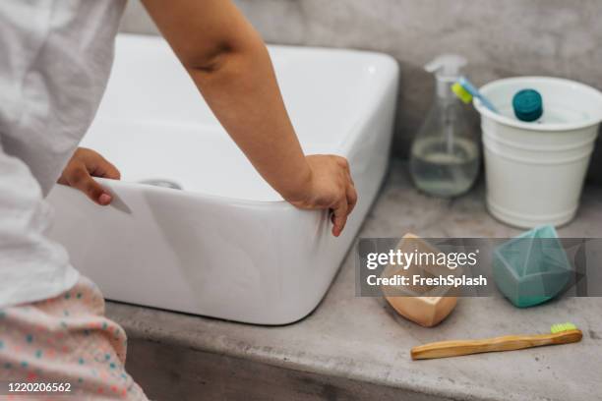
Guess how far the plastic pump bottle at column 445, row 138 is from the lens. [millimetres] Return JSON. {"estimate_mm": 1129}
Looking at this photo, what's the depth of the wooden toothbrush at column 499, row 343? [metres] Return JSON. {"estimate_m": 0.91}
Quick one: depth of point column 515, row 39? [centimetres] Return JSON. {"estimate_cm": 108}
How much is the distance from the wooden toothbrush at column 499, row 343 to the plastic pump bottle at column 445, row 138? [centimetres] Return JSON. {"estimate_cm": 29}
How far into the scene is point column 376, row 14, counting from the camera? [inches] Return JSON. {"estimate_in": 44}
